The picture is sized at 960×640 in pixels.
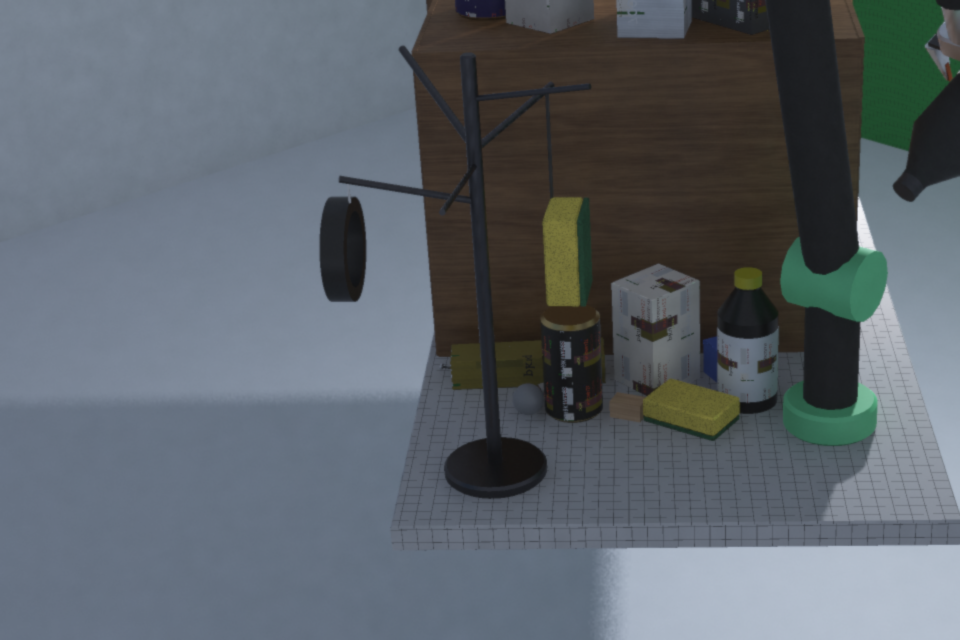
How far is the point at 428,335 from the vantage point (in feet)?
13.995

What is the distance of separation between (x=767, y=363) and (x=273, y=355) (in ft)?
8.079

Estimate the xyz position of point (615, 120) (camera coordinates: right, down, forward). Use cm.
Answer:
(15.3, -22.5, 193.9)

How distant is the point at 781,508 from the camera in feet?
5.726

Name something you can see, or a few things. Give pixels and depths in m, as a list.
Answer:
- box (656,328): 1.928 m
- block (627,407): 1.919 m

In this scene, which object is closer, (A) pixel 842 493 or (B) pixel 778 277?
(A) pixel 842 493

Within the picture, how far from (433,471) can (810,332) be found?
0.428 meters

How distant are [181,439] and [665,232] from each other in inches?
83.03

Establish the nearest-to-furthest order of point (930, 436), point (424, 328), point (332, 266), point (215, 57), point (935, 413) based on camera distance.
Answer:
1. point (332, 266)
2. point (930, 436)
3. point (935, 413)
4. point (424, 328)
5. point (215, 57)

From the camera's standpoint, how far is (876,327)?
2092mm

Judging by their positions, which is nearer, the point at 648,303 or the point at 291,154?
the point at 648,303

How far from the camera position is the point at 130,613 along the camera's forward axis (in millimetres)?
3278

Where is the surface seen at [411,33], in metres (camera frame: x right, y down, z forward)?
(-0.227, -0.950, 5.714)

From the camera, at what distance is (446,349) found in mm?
2088

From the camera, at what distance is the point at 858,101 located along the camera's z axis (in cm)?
190.4

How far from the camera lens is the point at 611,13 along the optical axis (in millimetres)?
2017

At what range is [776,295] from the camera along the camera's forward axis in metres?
2.017

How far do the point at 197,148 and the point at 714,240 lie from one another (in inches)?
139.37
